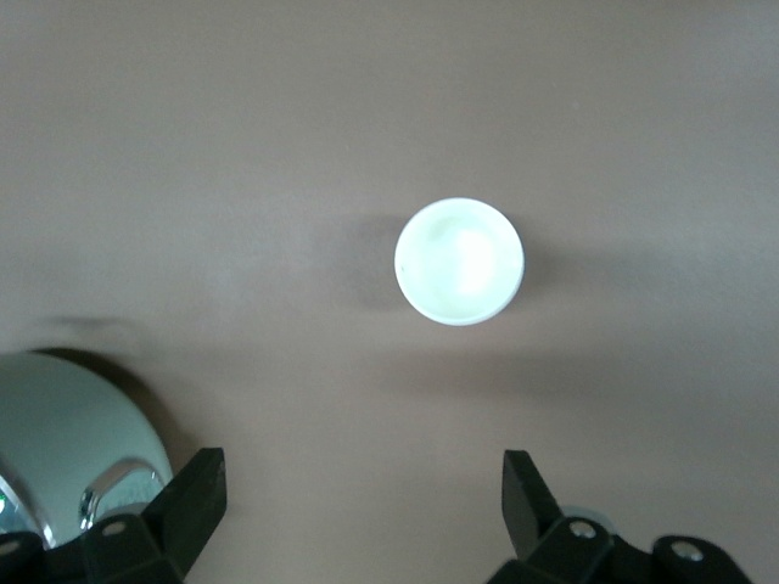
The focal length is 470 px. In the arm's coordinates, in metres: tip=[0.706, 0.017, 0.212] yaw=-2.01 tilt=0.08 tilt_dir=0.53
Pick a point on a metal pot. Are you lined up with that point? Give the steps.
Metal pot: pixel (62, 450)
Going straight down, the gripper lands at: (399, 363)
Offset right in the picture ≈ -0.210 m
Offset up in the picture ≈ -0.037 m
Picture right, in the arm's axes = (cos(yaw), sin(yaw)) = (cos(-2.01), sin(-2.01)) = (-0.425, -0.905)
Picture up, in the arm's axes = (-sin(yaw), cos(yaw)) = (0.905, -0.425)
Move = offset right × picture right + offset up × picture up = -0.210 × (-0.425, -0.905) + (-0.037) × (0.905, -0.425) = (0.056, 0.206) m
Goal = tip + move = (0.706, 0.017) + (0.056, 0.206) = (0.762, 0.223) m
Length of the move = √(0.056² + 0.206²) = 0.213 m
Lined up (within 0.02 m)? 0.213 ≥ 0.02, so no
